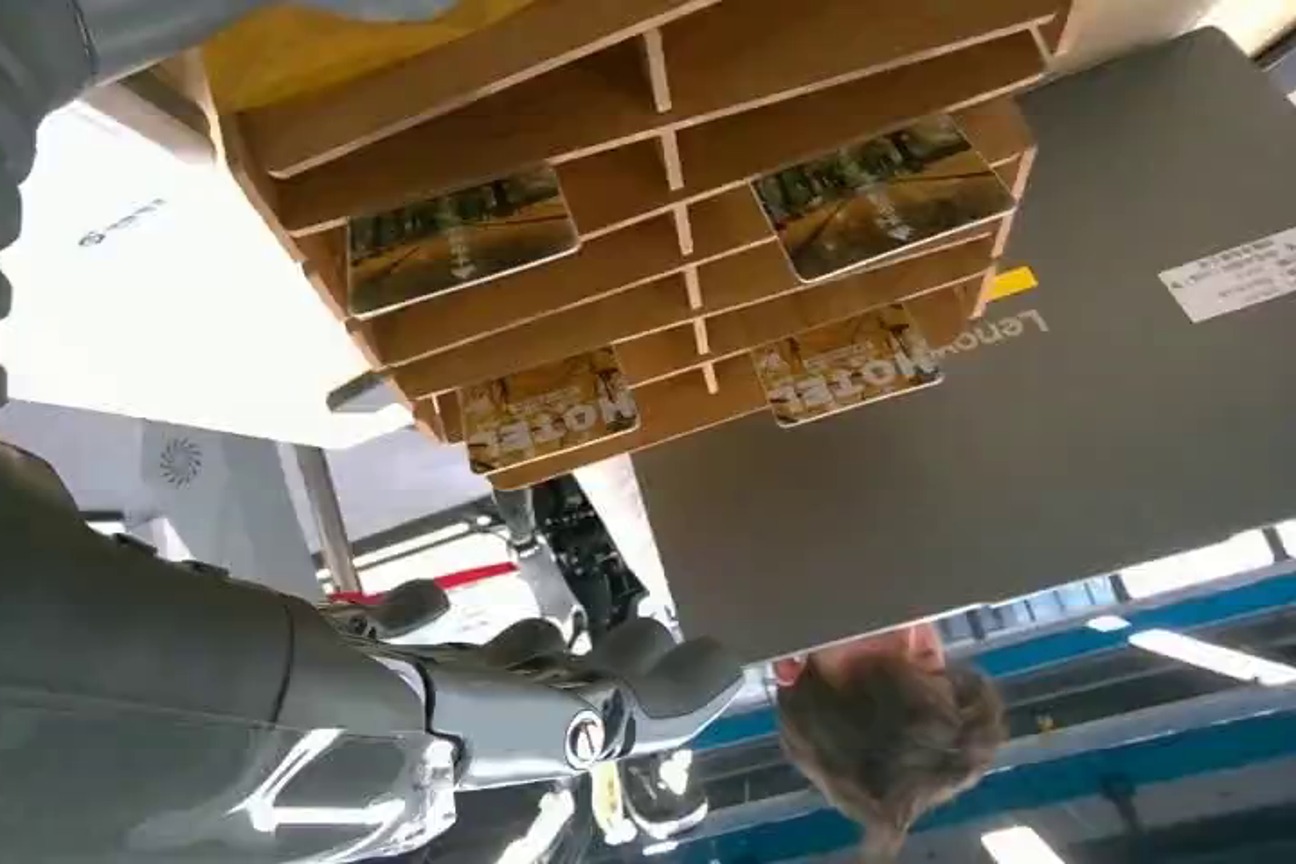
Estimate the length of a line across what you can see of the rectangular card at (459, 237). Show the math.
Real span: about 5.5 cm
Edge pixels: (350, 270), (566, 205)
Apparent span = sqrt((566 - 350)^2 + (270 - 205)^2) = 226 px
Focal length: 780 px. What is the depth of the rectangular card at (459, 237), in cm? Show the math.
Depth = focal length * real span / apparent span = 780 * 5.5 / 226 = 19.0 cm
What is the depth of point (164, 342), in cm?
40.3
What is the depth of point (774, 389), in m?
0.269
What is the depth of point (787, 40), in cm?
19.4
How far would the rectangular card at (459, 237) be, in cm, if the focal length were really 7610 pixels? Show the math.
Depth = focal length * real span / apparent span = 7610 * 5.5 / 226 = 185.2 cm
